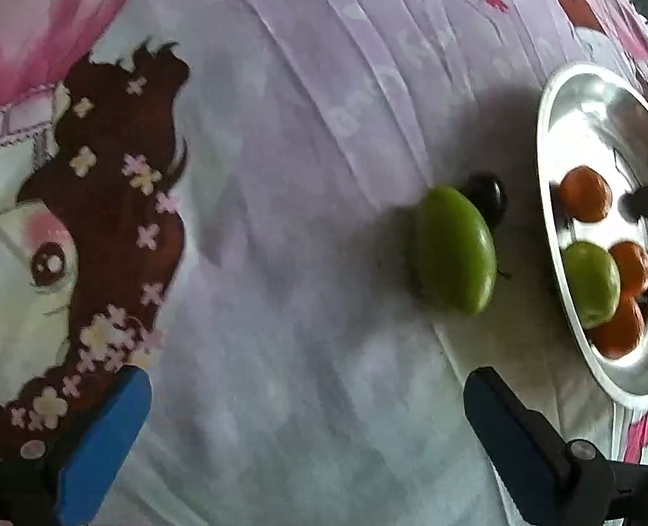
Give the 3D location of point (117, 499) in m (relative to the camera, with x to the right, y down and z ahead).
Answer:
(-0.095, 0.111, 0.133)

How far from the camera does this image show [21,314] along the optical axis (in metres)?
0.136

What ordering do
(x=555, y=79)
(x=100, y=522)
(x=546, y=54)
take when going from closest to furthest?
(x=100, y=522), (x=555, y=79), (x=546, y=54)

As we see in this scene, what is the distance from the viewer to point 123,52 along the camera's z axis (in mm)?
167

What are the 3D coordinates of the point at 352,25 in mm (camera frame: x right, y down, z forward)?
(19, -145, 200)

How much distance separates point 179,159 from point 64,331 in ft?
0.322

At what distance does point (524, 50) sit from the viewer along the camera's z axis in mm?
240

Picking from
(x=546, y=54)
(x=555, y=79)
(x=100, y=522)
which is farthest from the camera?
(x=546, y=54)

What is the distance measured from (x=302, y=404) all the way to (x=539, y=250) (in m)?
0.165

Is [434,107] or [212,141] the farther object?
[434,107]

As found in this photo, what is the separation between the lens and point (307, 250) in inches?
6.82

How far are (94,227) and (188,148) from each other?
5.9 cm

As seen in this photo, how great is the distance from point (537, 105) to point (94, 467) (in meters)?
0.311

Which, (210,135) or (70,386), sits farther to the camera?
(210,135)

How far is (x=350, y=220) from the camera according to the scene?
18.0 cm

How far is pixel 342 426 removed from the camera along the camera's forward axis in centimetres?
16.4

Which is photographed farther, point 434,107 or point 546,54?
point 546,54

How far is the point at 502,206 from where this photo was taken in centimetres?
18.5

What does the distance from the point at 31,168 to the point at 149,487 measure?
6.58 inches

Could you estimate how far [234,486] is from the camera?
147mm

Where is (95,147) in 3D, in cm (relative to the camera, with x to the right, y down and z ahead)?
(-11.2, -5.8, 15.8)

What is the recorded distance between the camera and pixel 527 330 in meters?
0.196

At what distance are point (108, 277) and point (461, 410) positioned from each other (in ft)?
0.608
